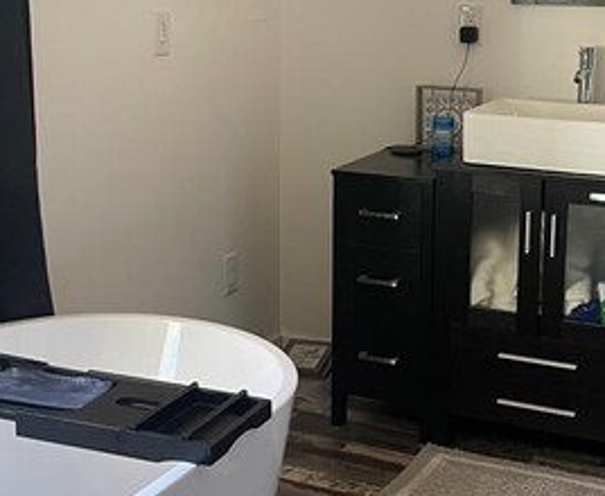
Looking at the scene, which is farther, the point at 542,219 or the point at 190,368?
the point at 542,219

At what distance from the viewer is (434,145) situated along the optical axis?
136 inches

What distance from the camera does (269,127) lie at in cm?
392

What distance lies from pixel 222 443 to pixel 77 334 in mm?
680

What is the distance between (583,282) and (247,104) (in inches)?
48.4

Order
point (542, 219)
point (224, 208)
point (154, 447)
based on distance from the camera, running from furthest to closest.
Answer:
point (224, 208) → point (542, 219) → point (154, 447)

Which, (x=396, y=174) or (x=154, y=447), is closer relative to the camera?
(x=154, y=447)

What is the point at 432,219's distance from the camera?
3.26 meters

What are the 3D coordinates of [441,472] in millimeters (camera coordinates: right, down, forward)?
(366, 584, 3221)

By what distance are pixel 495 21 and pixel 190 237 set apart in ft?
3.69

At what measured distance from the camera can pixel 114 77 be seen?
3.13m

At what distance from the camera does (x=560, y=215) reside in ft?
10.2

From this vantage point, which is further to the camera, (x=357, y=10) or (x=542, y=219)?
(x=357, y=10)

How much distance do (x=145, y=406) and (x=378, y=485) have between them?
119cm

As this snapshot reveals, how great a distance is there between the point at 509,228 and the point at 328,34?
101 cm

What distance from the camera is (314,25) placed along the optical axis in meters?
3.85

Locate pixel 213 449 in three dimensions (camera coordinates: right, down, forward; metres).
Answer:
(-0.14, 0.32, 1.96)

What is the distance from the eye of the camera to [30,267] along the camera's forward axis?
8.75ft

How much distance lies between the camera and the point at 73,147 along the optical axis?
3013 millimetres

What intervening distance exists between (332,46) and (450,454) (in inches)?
53.1

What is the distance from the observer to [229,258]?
3.77 meters

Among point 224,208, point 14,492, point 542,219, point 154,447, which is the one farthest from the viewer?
point 224,208

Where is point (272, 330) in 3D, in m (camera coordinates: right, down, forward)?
(-0.10, 0.27, 4.12)
